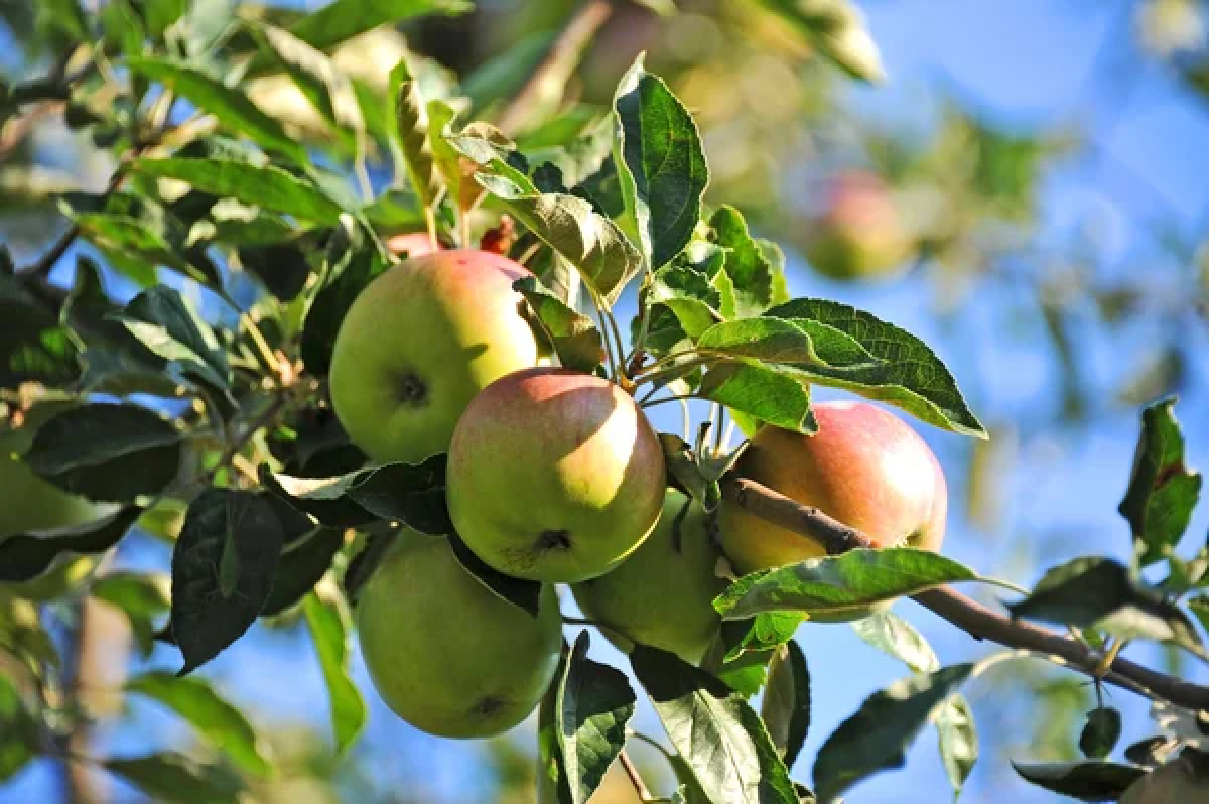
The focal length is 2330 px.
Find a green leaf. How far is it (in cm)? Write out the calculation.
Pixel: (841, 583)
Opposite edges: (714, 601), (972, 571)
Span in pixels = √((972 - 714)² + (601 - 571)²) = 260 px
Physical span ≈ 7.5 cm
Depth = focal length × physical span / span in pixels = 2330 × 7.5 / 260 = 67.2 cm
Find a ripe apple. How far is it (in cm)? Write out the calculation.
Pixel: (841, 484)
Opposite edges: (720, 510), (939, 464)
Span in pixels = √((939 - 720)² + (510 - 464)²) = 224 px
Physical span ≈ 7.4 cm
Depth = focal length × physical span / span in pixels = 2330 × 7.4 / 224 = 77.0 cm
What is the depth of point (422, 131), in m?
0.85
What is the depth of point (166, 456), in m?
0.89
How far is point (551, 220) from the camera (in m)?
0.73
